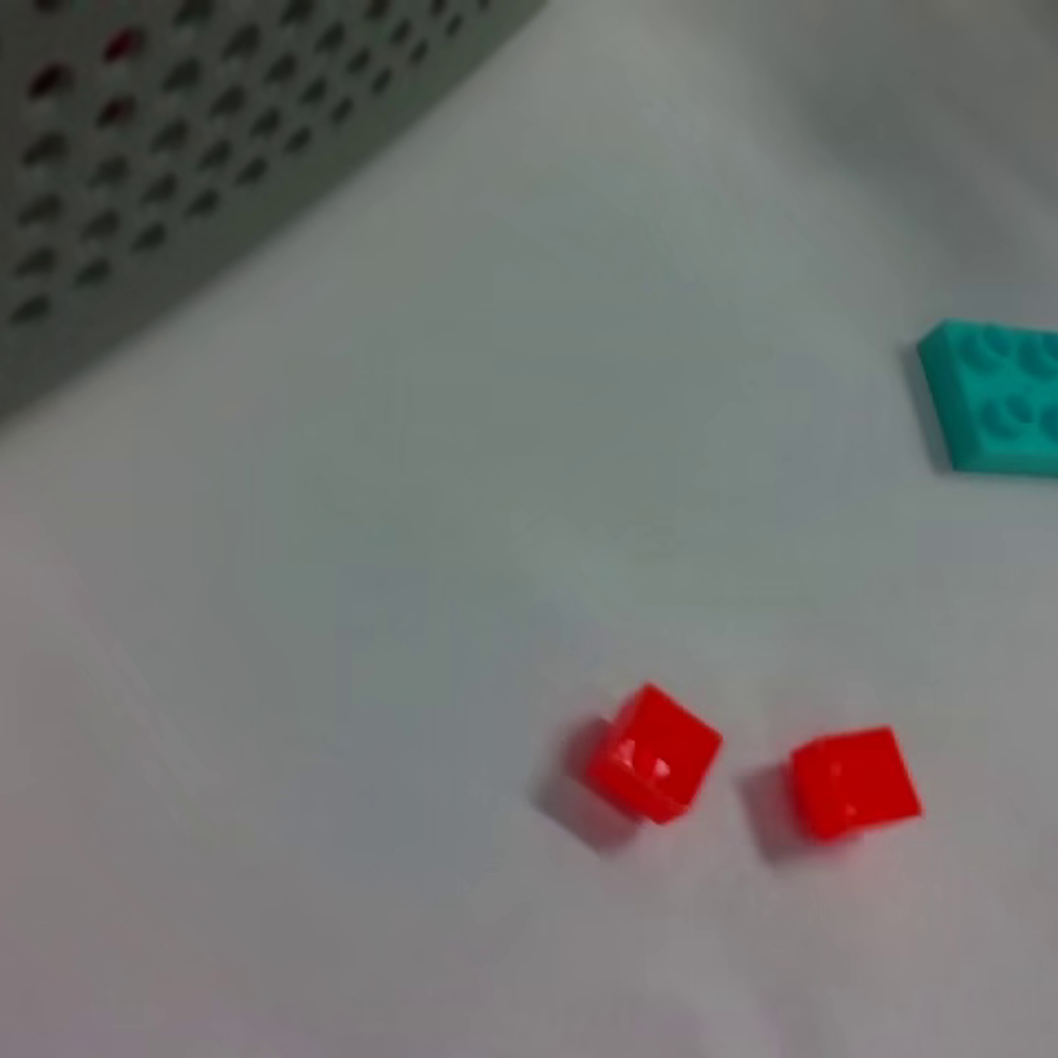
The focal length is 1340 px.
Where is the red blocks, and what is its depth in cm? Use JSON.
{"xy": [655, 754], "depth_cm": 21.3}
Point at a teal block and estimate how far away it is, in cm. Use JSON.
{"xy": [1010, 400], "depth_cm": 27.7}
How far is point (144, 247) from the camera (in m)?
0.186
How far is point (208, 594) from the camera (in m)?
0.211
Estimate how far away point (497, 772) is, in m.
0.215
